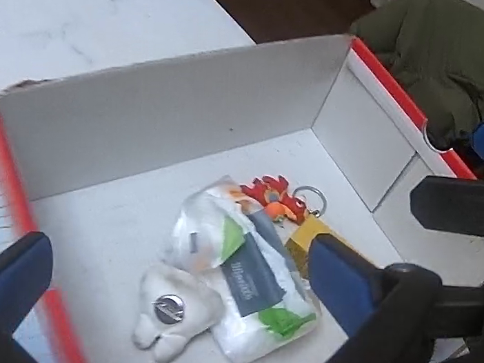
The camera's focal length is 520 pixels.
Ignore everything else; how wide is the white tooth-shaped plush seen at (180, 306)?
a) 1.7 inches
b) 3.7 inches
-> a
